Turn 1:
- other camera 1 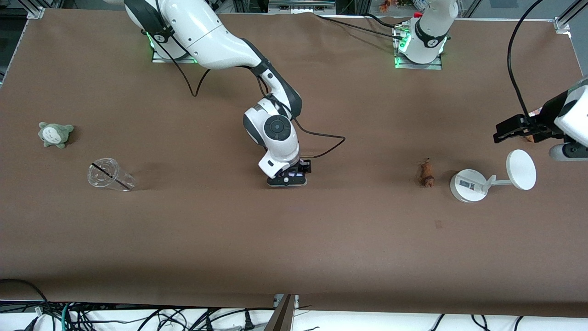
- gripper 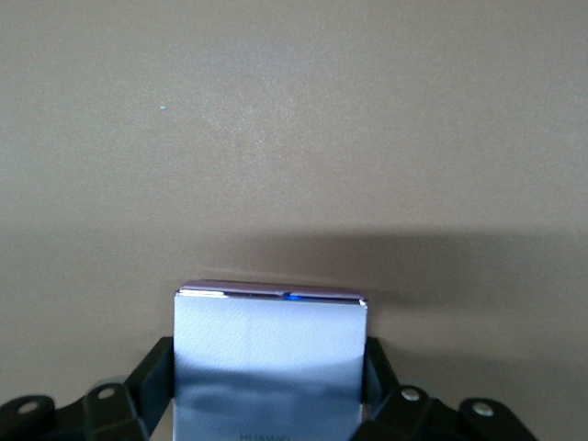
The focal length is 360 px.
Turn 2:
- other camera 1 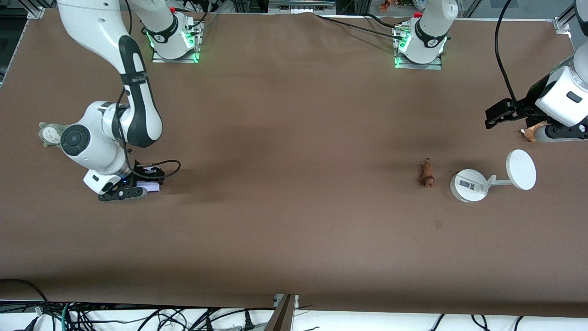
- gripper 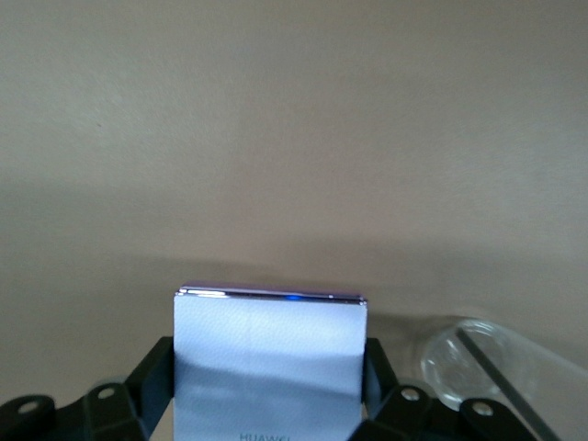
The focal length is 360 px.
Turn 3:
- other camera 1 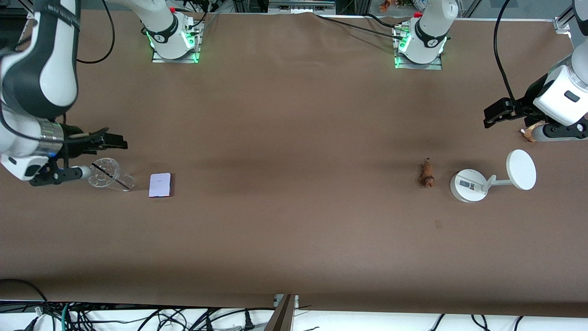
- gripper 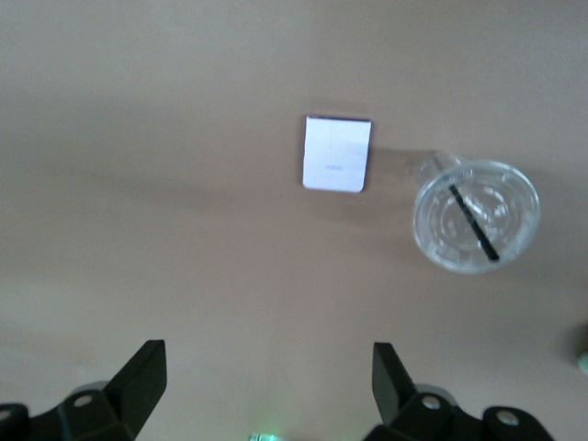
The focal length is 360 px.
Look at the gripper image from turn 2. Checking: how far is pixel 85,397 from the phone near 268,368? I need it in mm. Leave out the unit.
61
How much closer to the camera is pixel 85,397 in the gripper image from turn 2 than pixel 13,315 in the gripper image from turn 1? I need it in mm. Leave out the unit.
51
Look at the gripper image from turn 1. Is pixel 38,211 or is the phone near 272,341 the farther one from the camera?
pixel 38,211
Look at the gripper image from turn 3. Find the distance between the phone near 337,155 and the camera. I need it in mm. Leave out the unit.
425
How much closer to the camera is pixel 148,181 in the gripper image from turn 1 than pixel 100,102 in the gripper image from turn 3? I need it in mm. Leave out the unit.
306
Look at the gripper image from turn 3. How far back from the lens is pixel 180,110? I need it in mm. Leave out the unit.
444
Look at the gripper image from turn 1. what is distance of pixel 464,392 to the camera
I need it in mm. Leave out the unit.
146
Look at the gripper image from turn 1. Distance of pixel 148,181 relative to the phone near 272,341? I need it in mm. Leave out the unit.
84
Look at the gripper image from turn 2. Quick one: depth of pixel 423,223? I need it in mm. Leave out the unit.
218
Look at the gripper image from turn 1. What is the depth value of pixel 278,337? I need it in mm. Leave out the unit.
132
